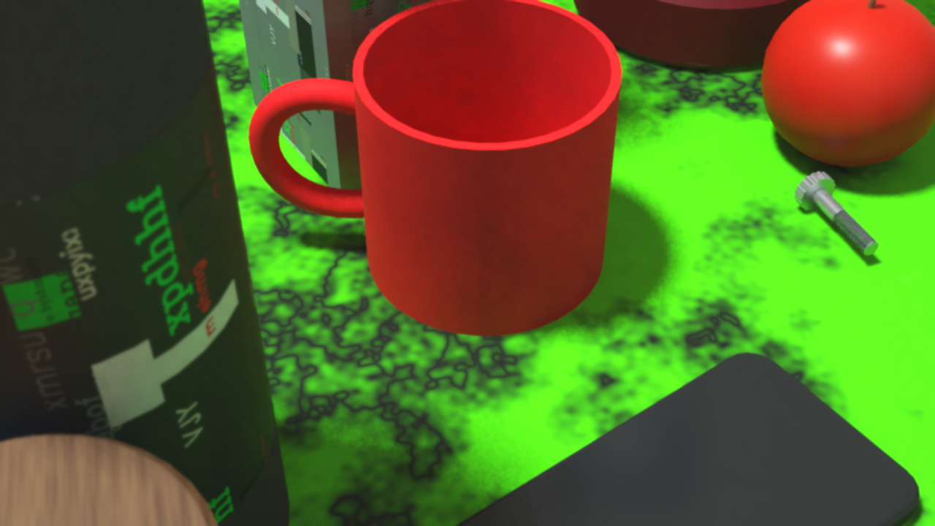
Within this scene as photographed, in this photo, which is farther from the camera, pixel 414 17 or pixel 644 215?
pixel 644 215

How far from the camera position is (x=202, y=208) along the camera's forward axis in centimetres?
25.1

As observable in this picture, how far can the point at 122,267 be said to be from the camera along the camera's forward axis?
237 mm

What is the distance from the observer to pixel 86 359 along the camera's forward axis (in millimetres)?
246

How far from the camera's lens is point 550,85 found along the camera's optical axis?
423mm

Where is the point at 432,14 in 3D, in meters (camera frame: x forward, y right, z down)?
(0.407, -0.011, -0.081)

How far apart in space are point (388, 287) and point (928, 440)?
17.3cm

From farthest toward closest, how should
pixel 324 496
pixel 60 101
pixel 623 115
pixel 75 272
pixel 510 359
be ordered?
pixel 623 115 > pixel 510 359 > pixel 324 496 > pixel 75 272 > pixel 60 101

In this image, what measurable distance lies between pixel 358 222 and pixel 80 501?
22.3 cm

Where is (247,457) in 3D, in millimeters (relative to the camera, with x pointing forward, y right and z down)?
(304, -54, 47)

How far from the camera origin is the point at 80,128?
21.4 cm

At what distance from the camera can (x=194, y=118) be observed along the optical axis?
0.787ft

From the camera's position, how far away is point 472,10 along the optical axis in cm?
41.1

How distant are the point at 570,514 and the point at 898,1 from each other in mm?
224

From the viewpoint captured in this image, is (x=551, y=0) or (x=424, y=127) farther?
(x=551, y=0)

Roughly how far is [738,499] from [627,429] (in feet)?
0.124

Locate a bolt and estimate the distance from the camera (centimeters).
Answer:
(822,198), 43.8 centimeters

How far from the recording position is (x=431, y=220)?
1.229ft
